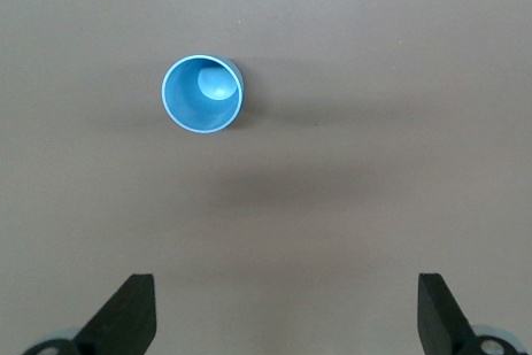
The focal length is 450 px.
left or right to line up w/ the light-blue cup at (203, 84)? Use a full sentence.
To grasp the light-blue cup at (203, 84), the jaws have to slide left.
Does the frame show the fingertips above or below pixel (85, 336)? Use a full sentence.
In the frame, the fingertips are above pixel (85, 336).
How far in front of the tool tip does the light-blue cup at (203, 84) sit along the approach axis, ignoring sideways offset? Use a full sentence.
Moving straight along its axis, the tool tip reaches the level of the light-blue cup at (203, 84) after 14.9 inches.
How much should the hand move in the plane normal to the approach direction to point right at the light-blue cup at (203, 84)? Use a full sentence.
The in-plane displacement from the gripper axis to the light-blue cup at (203, 84) amounts to 4.9 inches to the left and 2.6 inches up.
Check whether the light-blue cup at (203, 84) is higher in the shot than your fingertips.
Yes.
